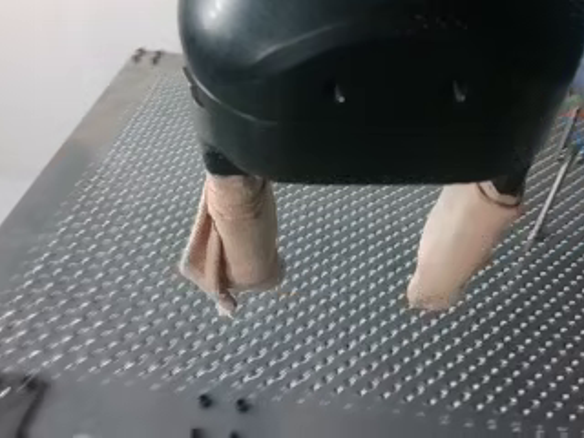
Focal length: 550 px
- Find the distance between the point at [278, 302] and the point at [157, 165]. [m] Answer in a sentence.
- That's roughly 0.277 m.
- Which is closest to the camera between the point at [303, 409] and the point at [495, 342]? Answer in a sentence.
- Pretty sure it's the point at [303, 409].
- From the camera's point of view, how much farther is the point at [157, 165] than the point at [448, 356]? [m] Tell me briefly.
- 0.213 m farther.
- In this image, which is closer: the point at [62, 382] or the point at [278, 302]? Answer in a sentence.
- That would be the point at [62, 382].
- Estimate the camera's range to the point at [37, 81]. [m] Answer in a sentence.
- The camera is 1.556 m from the point at [37, 81].
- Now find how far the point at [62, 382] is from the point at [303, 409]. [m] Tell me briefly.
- 0.199 m
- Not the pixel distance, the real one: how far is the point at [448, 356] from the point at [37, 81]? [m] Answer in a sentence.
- My estimate is 1.430 m.
